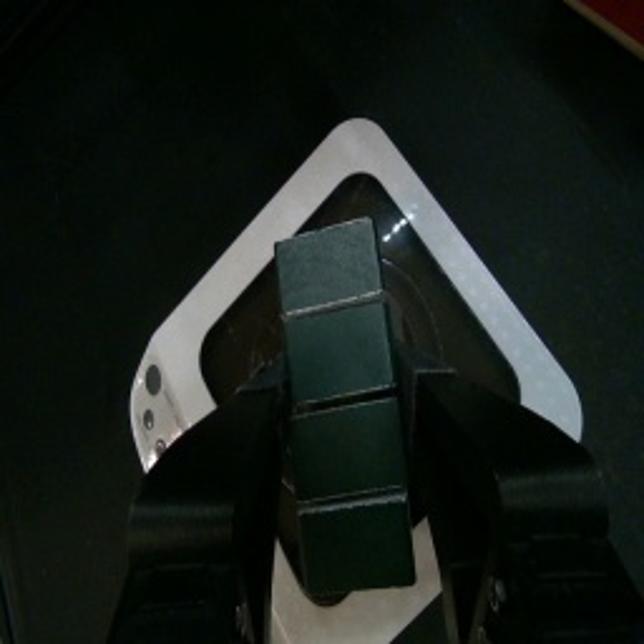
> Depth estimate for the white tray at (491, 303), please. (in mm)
154 millimetres, roughly.
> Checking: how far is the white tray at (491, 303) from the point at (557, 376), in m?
Roughly 0.030 metres in a straight line.
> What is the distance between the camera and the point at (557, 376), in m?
Roughly 0.144 metres.
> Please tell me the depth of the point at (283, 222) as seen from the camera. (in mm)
Roughly 177 millimetres from the viewpoint.
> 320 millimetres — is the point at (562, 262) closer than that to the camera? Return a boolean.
true
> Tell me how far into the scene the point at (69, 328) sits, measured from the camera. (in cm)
Roughly 20.7 centimetres.
